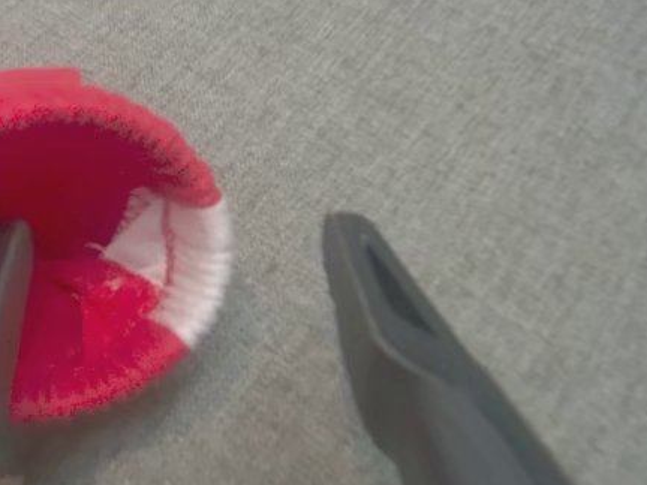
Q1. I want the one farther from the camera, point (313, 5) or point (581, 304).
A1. point (313, 5)

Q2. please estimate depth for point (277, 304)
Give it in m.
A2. 0.125

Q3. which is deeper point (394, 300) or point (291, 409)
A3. point (291, 409)

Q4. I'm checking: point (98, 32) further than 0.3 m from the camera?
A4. no

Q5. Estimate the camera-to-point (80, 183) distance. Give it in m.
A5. 0.098

